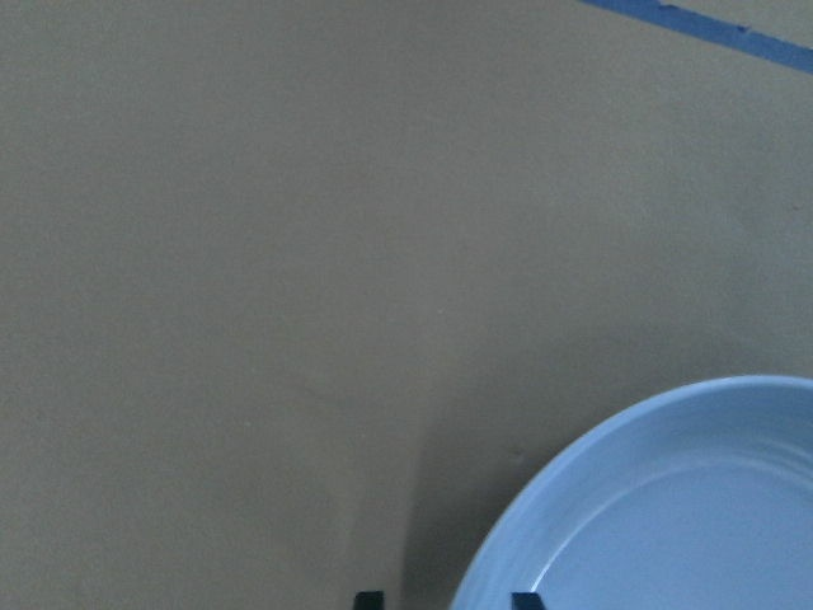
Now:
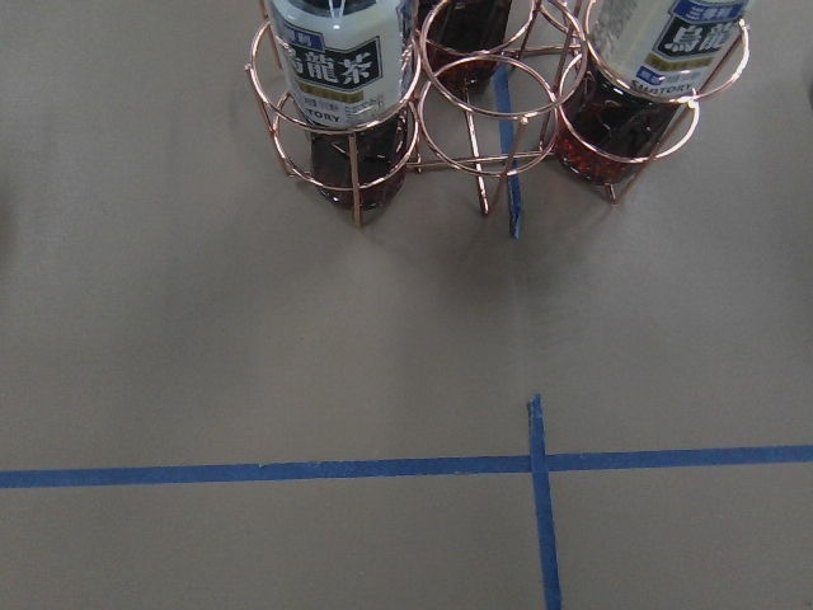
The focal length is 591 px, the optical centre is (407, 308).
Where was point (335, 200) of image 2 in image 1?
out of view
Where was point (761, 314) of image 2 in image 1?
out of view
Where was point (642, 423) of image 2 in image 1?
out of view
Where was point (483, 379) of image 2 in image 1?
out of view
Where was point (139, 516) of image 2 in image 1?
[463, 19]
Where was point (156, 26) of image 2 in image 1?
out of view
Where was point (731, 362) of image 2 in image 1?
out of view
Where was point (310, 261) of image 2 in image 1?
out of view
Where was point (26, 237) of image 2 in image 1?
out of view
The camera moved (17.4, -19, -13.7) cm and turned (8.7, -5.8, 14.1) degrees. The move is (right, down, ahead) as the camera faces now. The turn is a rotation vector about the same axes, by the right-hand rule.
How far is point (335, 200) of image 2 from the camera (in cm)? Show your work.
Match in image 1: out of view, so can't triangulate
Estimated depth ≈ 39.3 cm
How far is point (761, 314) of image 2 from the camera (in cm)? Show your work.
Match in image 1: out of view, so can't triangulate
Estimated depth ≈ 38.5 cm
